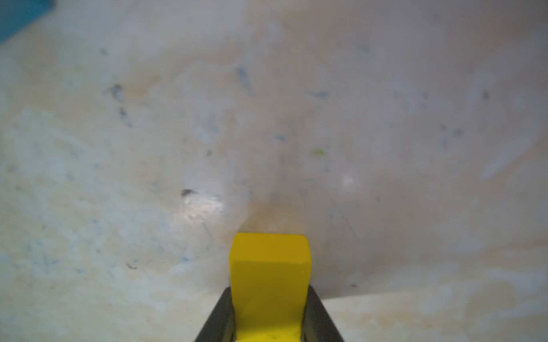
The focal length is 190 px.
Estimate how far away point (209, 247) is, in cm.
8.1
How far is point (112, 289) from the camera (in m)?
0.097
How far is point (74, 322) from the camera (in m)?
0.112
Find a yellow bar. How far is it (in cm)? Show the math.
Pixel: (271, 260)
Edges: (231, 287), (307, 287)
Apparent size = 307 - 231 = 76 px
Real size ~ 2.9 cm
Depth = focal length * real size / apparent size = 190 * 2.9 / 76 = 7.2 cm
